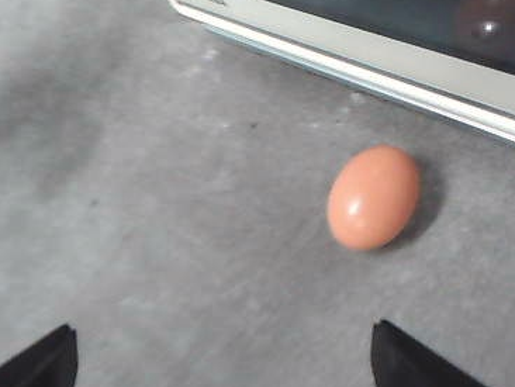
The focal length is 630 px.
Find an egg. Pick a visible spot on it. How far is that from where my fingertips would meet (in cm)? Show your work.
Where the fingertips would meet: pixel (228, 343), depth ≈ 12.3 cm
Egg: pixel (373, 196), depth ≈ 32.0 cm
Ahead = object depth - fingertip depth = 32.0 - 12.3 = 19.7 cm
Right of the fingertips ≈ 7.5 cm
Down from the fingertips ≈ -2.7 cm
Straight-line distance = √(ahead² + right² + down²) = √(19.7² + 7.5² + (-2.7)²) = 21.3 cm
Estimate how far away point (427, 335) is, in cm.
31.2
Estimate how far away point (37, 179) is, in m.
0.472
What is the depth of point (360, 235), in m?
0.322
